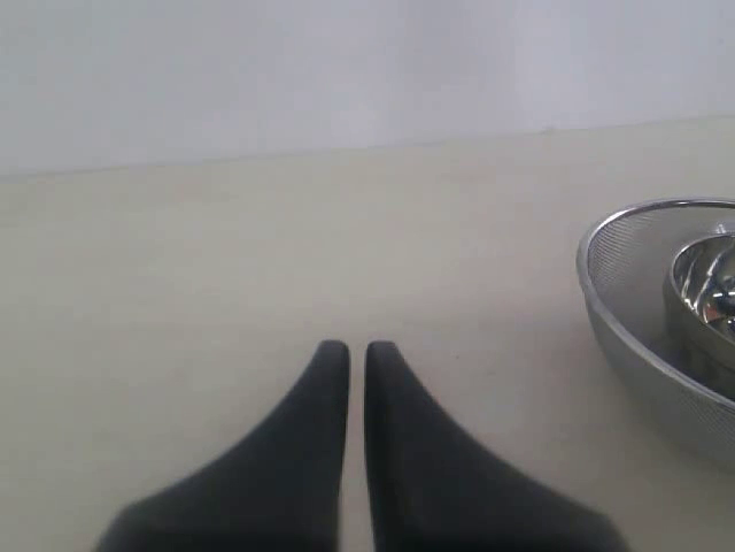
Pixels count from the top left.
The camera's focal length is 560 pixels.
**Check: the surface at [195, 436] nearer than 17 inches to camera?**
yes

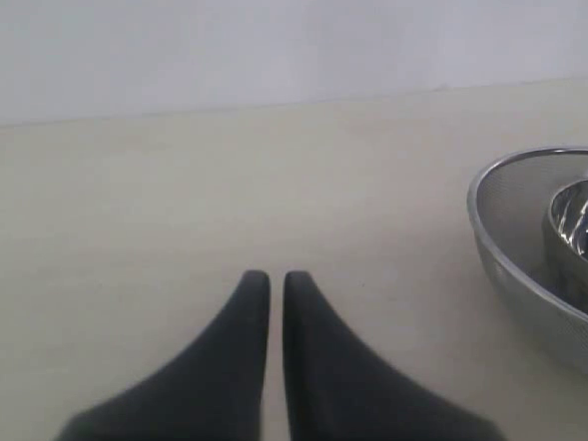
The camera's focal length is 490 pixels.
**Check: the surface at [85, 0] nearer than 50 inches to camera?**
yes

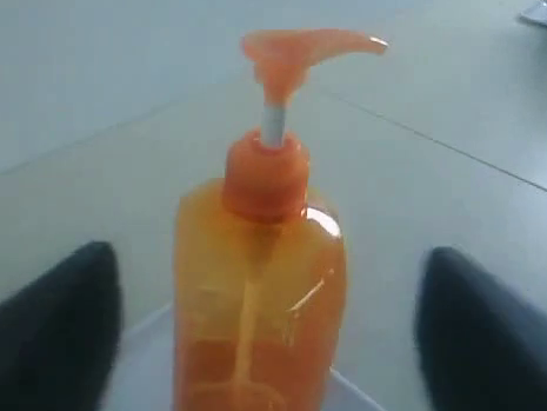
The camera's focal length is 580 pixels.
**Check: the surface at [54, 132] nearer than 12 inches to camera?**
no

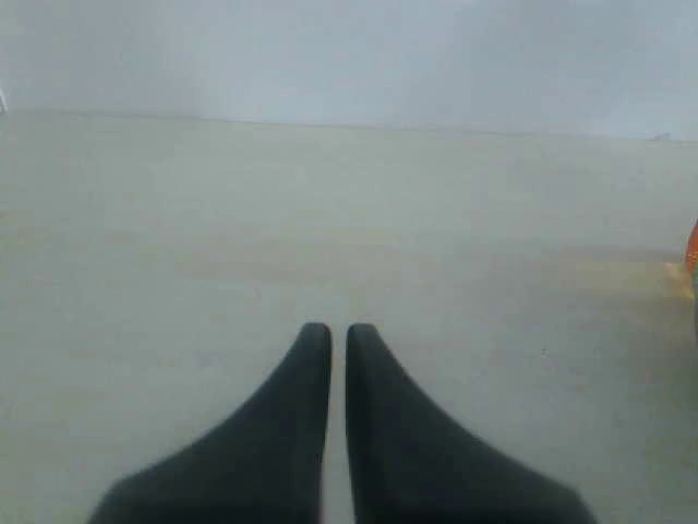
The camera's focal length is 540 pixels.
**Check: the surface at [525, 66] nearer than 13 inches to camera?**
no

